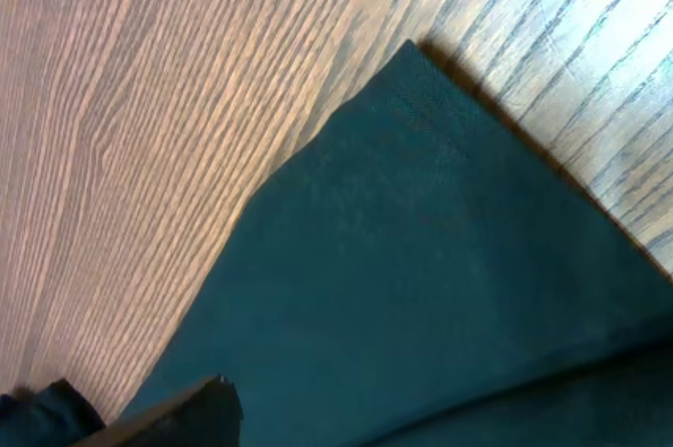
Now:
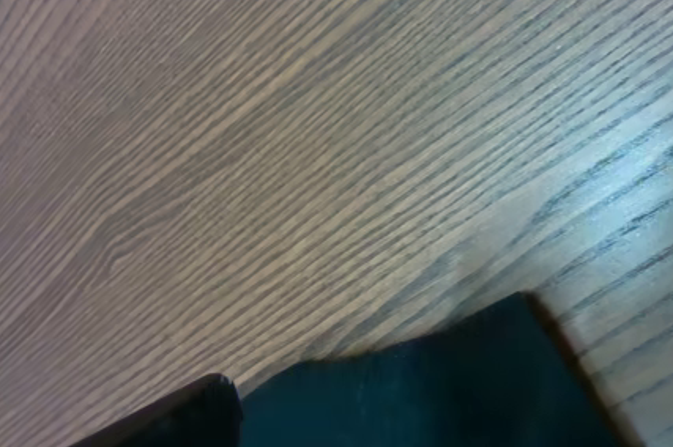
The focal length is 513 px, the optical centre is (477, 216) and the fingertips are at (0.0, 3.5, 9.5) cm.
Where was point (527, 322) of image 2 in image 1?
[426, 67]
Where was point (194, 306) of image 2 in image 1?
[175, 169]
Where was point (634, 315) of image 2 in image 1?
[513, 25]
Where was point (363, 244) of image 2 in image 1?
[279, 56]
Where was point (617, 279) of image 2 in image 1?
out of view
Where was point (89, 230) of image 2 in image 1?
[72, 138]
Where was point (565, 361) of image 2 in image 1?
[470, 93]
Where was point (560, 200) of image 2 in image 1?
out of view
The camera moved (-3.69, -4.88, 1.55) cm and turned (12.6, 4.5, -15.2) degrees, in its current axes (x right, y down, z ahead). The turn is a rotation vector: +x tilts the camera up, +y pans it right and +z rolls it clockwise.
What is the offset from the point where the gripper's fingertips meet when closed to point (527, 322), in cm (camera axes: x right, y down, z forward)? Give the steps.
Same point in image 1: (426, 67)
Lens distortion: small
Without the rotation = (426, 67) rotated by (-12.6, -4.5, 15.2) degrees = (413, 169)
Shift in y = 169 - 322 = -153 px
Pixels from centre = 169 - 216 = -47 px
Depth = (focal length · move down - pixels from centre · move ahead) / shift = (513 · (-4.88) - (-47) · 1.55) / (-153) = (-2503.44 - (-72.85)) / (-153) = -2430.59 / (-153) = 15.9 cm
Right of the camera = (x - centre x) · depth / focal length = (527 - 477) · 15.9 / 513 = 1.5 cm
Down from the camera = (y - centre y) · depth / focal length = (322 - 216) · 15.9 / 513 = 3.3 cm
Offset = (right, down, depth) - fingertips = (1.5, 3.3, 15.9) - (0.0, 3.5, 9.5) = (1.5, -0.2, 6.4) cm
Between the fingers? no
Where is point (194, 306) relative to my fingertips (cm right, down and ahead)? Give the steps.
Same point in image 1: (175, 169)
Lens distortion: small
Without the rotation = (175, 169) rotated by (-12.6, -4.5, 15.2) degrees = (132, 195)
Shift in y = 195 - 306 = -111 px
Pixels from centre = 195 - 216 = -21 px
Depth = (focal length · move down - pixels from centre · move ahead) / shift = (513 · (-4.88) - (-21) · 1.55) / (-111) = (-2503.44 - (-32.55)) / (-111) = -2470.89 / (-111) = 22.3 cm
Right of the camera = (x - centre x) · depth / focal length = (194 - 477) · 22.3 / 513 = -12.3 cm
Down from the camera = (y - centre y) · depth / focal length = (306 - 216) · 22.3 / 513 = 3.9 cm
Offset = (right, down, depth) - fingertips = (-12.3, 3.9, 22.3) - (0.0, 3.5, 9.5) = (-12.3, 0.4, 12.8) cm
Between the fingers? no
